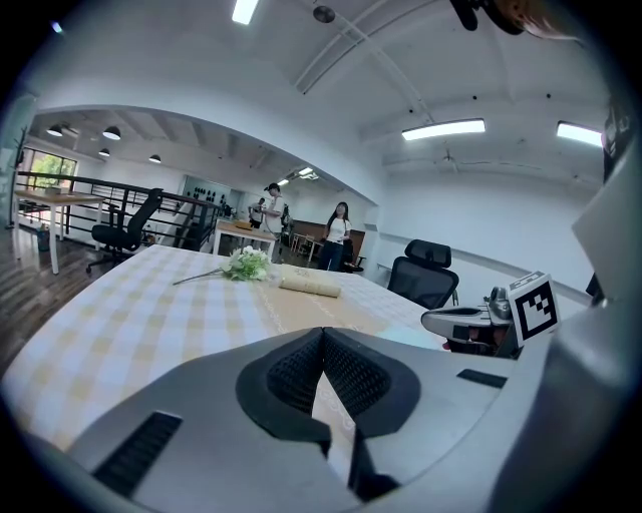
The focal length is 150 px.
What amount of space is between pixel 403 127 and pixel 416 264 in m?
2.941

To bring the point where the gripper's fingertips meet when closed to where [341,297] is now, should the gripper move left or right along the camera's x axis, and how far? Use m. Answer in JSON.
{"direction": "right", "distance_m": 0.075}

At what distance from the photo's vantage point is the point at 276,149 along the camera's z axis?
7.673 ft

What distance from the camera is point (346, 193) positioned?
510.3 centimetres

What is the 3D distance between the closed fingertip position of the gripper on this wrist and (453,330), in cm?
17.8

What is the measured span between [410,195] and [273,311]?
4.112 metres

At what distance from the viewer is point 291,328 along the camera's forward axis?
12.31 inches

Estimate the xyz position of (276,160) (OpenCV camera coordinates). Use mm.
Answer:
(-1580, -3367, 4765)

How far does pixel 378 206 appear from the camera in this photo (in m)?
3.881

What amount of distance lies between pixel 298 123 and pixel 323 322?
3.297 m

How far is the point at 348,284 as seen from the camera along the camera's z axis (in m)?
0.807

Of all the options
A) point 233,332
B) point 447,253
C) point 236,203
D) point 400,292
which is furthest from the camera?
point 236,203

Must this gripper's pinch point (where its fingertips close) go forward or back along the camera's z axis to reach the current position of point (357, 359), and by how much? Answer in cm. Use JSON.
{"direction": "back", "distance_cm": 3.8}

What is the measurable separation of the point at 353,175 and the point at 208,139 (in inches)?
184.05

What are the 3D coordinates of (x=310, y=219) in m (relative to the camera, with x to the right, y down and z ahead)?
(-0.433, -1.474, 6.193)

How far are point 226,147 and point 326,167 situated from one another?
12.921 feet

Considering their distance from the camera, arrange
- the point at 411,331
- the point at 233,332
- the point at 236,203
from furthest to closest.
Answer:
the point at 236,203, the point at 411,331, the point at 233,332

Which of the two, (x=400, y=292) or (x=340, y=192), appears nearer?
(x=400, y=292)

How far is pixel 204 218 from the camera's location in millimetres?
2037

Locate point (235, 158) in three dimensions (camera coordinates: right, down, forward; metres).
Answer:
(-2.970, -3.359, 4.330)

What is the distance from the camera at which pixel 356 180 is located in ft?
10.814

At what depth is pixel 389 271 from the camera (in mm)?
3490

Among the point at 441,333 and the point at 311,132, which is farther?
the point at 311,132

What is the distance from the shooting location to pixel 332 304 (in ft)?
1.635

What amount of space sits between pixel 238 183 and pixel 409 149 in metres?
5.290

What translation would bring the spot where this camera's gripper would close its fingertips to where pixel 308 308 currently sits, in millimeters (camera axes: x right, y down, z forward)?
(-44, 101, 315)
